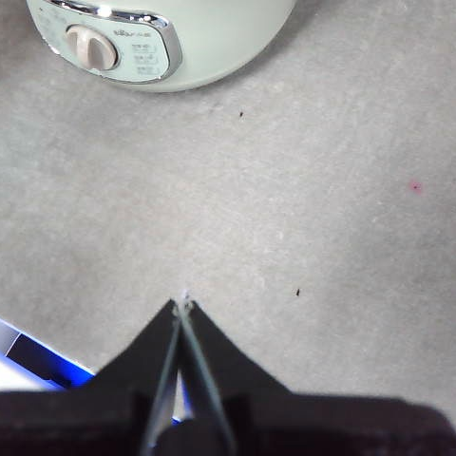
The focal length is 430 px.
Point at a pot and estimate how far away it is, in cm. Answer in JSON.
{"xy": [206, 39], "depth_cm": 31.9}
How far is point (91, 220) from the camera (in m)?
0.374
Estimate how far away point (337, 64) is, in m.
0.391
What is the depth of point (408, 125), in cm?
37.0
